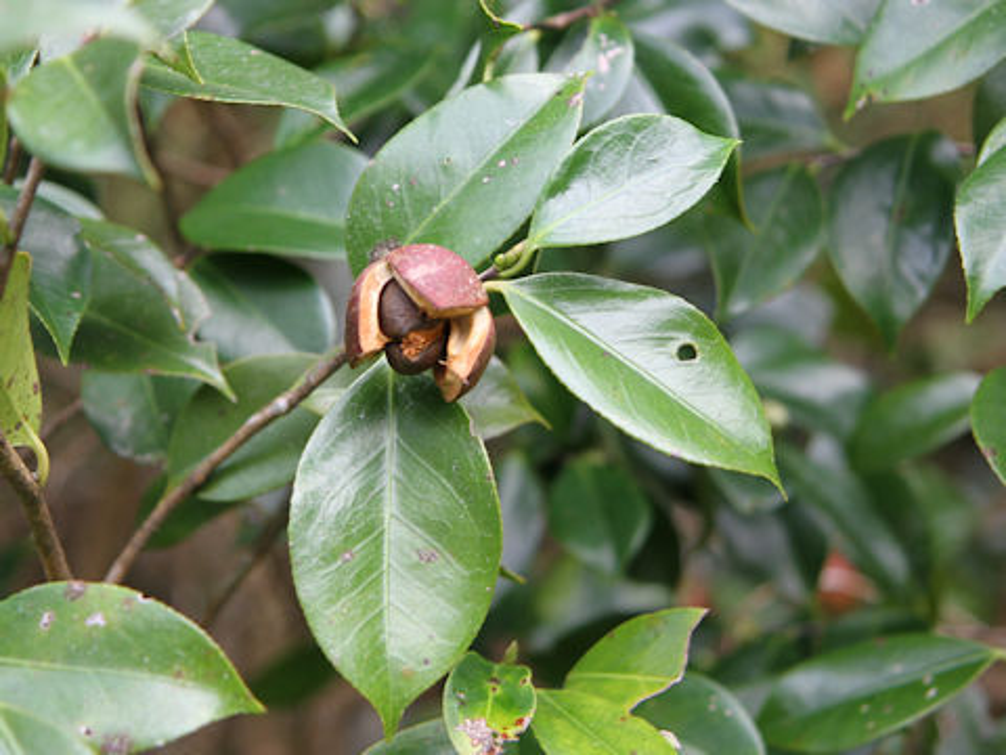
[INFO] the thin twig @ <221, 458> physical width: 0.3 centimetres
[INFO] distance from the glossy green leaf @ <395, 535> to the camellia seed pod @ <422, 317>: 4.4 centimetres
[INFO] the glossy green leaf @ <395, 535> len: 7.2 centimetres
[INFO] the camellia seed pod @ <422, 317> grasp width: 2.9 centimetres
